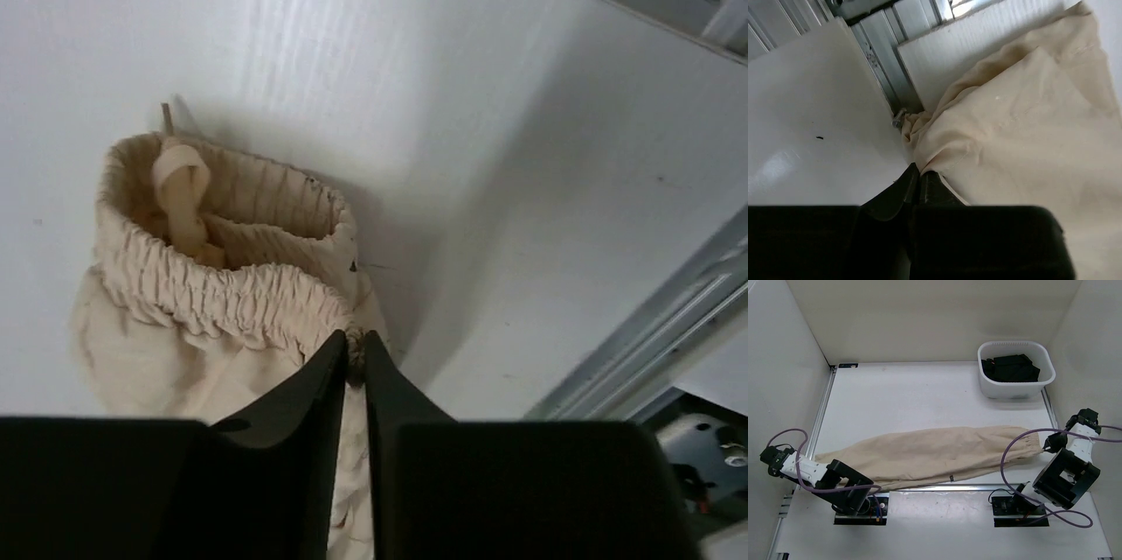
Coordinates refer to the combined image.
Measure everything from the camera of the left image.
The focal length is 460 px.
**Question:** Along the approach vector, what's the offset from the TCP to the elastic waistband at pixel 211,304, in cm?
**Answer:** Around 2 cm.

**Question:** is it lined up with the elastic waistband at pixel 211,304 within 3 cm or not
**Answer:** Nope.

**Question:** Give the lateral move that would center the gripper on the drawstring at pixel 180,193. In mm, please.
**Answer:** Left 69 mm.

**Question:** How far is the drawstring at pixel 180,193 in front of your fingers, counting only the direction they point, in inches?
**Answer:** Around 2 in.

